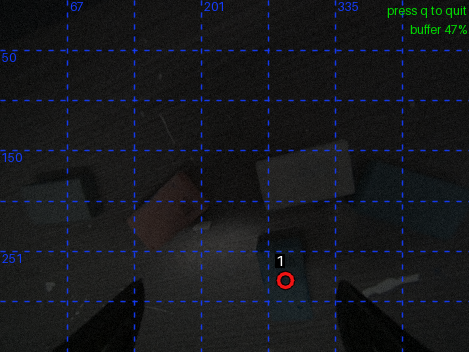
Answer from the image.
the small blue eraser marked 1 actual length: 46 millimetres
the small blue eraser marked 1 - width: 24 millimetres
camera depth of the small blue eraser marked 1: 111 millimetres
